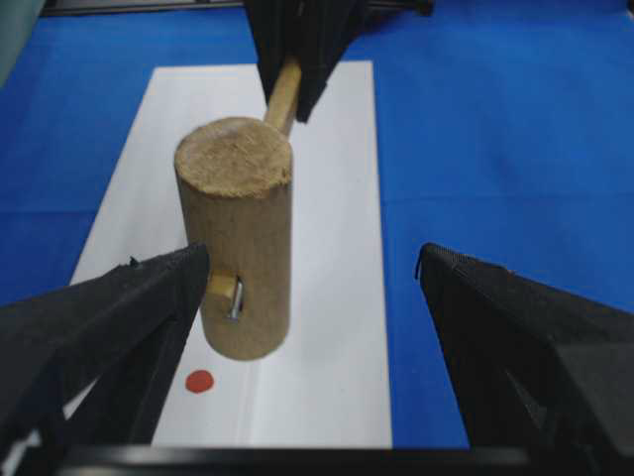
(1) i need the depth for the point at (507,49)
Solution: 26.2 in
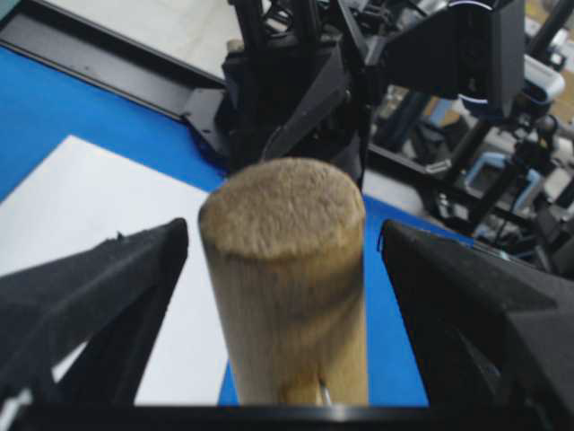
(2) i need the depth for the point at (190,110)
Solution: 31.0 in
